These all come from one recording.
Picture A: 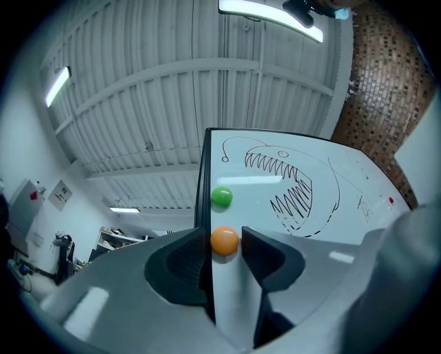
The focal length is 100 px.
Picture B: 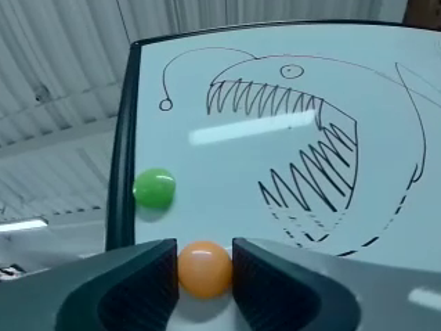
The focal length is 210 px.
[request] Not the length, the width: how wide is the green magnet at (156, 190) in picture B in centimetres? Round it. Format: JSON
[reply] {"value_cm": 3}
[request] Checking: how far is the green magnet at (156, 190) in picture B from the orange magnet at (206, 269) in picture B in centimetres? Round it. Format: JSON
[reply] {"value_cm": 7}
